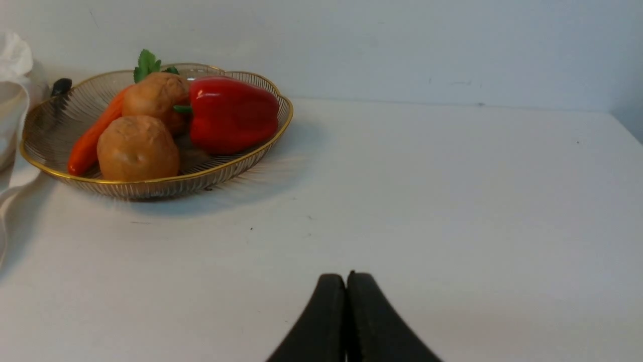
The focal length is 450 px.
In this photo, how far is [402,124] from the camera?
0.54 meters

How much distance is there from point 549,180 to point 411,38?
22.6 cm

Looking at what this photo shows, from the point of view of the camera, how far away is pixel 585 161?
0.47 meters

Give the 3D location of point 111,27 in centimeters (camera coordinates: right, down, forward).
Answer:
(-26.4, -19.4, 55.1)

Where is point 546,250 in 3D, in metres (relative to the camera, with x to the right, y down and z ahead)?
(0.168, 0.047, 0.357)

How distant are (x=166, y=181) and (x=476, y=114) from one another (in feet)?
1.24

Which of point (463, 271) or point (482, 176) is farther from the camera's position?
point (482, 176)

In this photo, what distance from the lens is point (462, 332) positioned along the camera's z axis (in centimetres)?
29.0

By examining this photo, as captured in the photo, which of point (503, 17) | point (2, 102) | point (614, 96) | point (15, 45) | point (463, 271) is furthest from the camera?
point (614, 96)

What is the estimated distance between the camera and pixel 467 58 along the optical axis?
547 millimetres

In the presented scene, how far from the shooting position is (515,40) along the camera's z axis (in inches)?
20.87

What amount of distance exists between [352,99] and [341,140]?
4.33 inches

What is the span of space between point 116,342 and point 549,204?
0.36 meters

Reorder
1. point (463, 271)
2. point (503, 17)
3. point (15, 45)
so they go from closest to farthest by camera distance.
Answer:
1. point (463, 271)
2. point (15, 45)
3. point (503, 17)

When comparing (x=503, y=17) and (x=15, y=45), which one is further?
(x=503, y=17)

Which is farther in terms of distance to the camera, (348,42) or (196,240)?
(348,42)

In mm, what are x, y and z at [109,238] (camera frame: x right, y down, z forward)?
(-173, 38, 358)

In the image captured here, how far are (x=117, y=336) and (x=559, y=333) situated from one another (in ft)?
0.91

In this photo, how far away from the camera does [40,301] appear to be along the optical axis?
0.30 meters

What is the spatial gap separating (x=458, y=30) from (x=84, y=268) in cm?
44.9

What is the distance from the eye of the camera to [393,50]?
21.54 inches

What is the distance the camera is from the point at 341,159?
46.5 cm

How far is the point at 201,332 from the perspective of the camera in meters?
0.29
